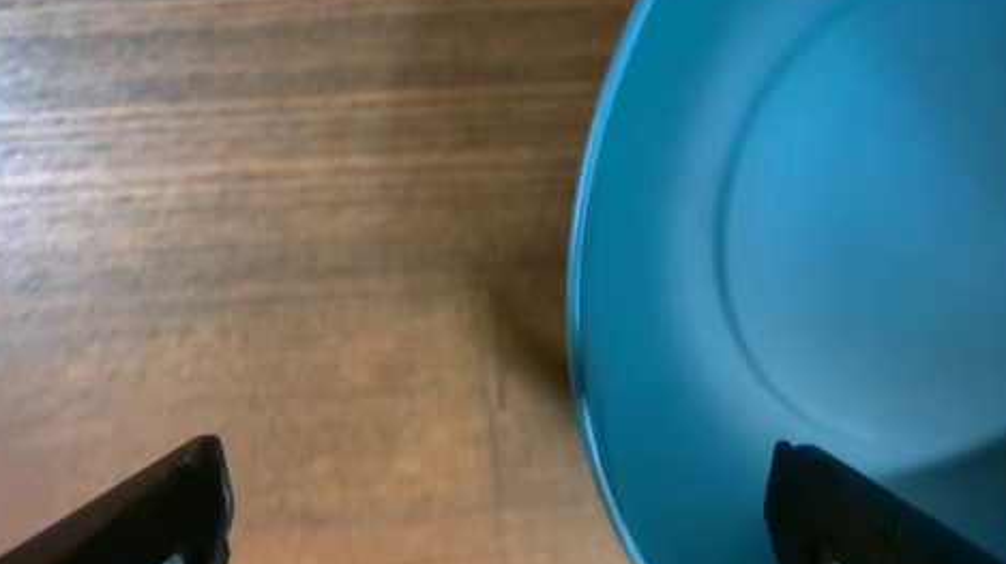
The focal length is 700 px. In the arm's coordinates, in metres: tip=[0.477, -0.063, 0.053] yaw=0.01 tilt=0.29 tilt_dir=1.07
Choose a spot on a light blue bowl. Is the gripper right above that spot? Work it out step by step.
Light blue bowl: pixel (893, 228)
Spot straight below the gripper: (476, 323)
Offset right in the picture ≈ 0.096 m
Offset up in the picture ≈ 0.021 m
Picture right, in the arm's axes = (cos(yaw), sin(yaw)) = (cos(0.01), sin(0.01)) = (1.000, 0.010)
Picture up, in the arm's axes = (-sin(yaw), cos(yaw)) = (-0.010, 1.000)
Move = offset right × picture right + offset up × picture up = 0.096 × (1.000, 0.010) + 0.021 × (-0.010, 1.000) = (0.096, 0.022) m
Goal = tip + move = (0.477, -0.063) + (0.096, 0.022) = (0.573, -0.041) m
Distance to move = √(0.096² + 0.022²) = 0.098 m
Lined up (within 0.02 m)? 0.098 ≥ 0.02, so no
